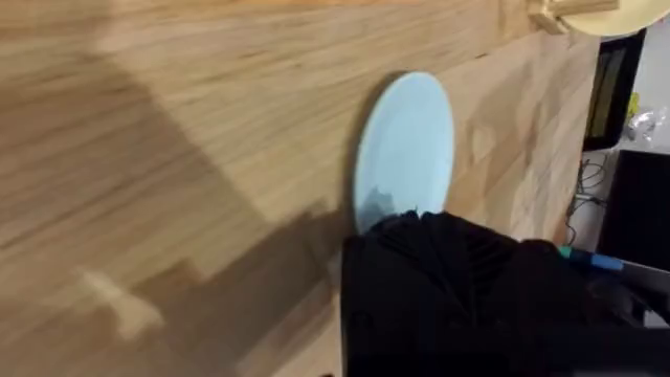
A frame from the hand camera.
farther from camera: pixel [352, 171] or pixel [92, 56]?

Pixel [352, 171]

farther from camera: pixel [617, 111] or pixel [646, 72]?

Pixel [646, 72]

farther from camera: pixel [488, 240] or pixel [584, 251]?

Pixel [584, 251]

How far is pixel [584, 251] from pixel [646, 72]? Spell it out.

One hundred three centimetres

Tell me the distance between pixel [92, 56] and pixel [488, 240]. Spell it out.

Sixteen centimetres

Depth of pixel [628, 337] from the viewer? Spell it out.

Eleven centimetres

